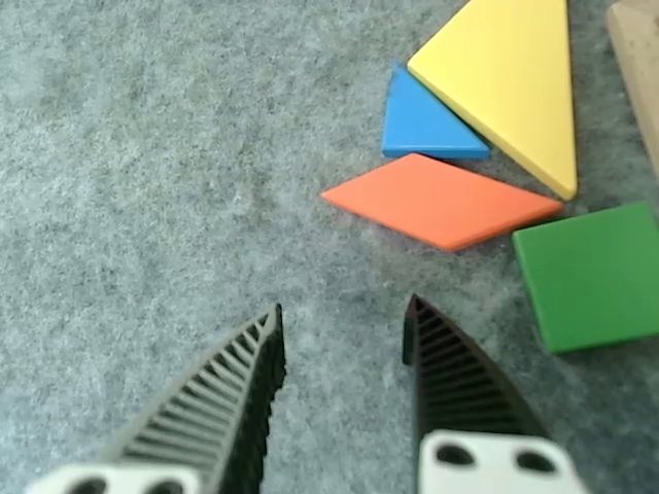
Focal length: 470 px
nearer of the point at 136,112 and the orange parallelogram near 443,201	The orange parallelogram near 443,201.
